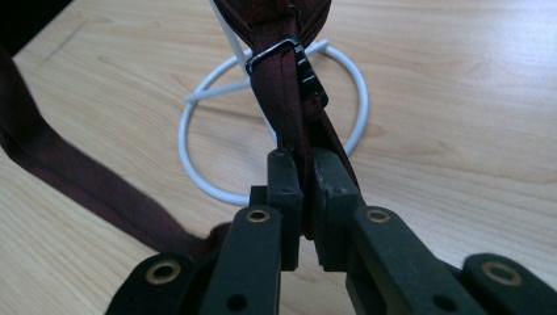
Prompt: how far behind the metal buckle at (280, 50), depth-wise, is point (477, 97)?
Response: 6.9 cm more distance.

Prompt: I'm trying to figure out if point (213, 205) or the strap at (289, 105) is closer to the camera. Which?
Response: That's the strap at (289, 105).

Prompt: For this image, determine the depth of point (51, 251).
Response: Close to 19.8 cm.

